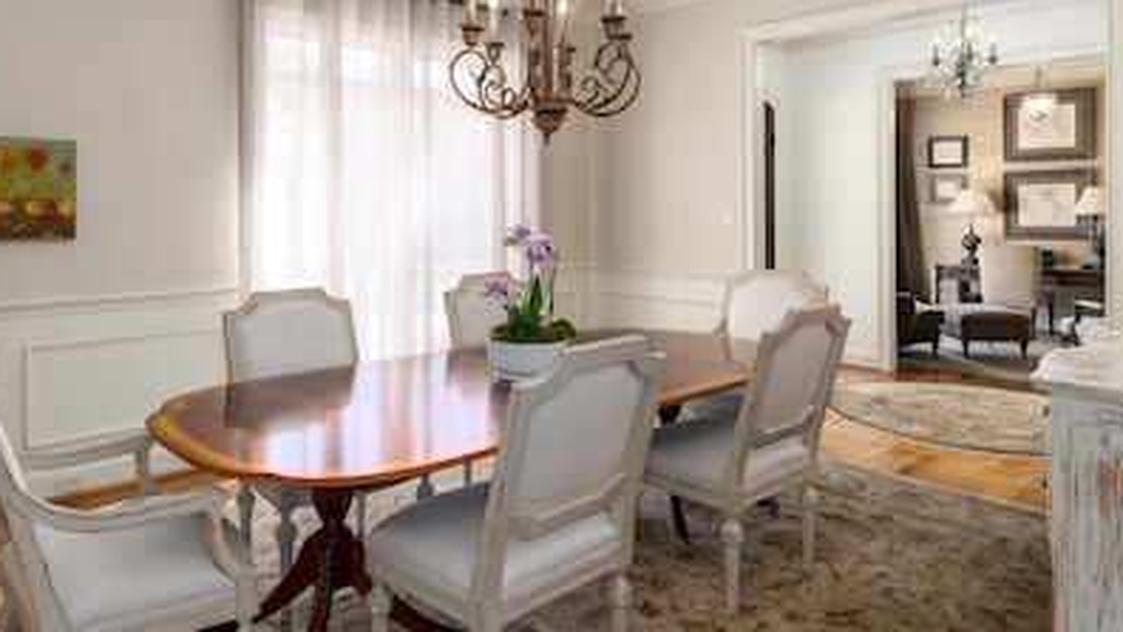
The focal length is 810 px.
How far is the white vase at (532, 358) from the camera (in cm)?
257.0
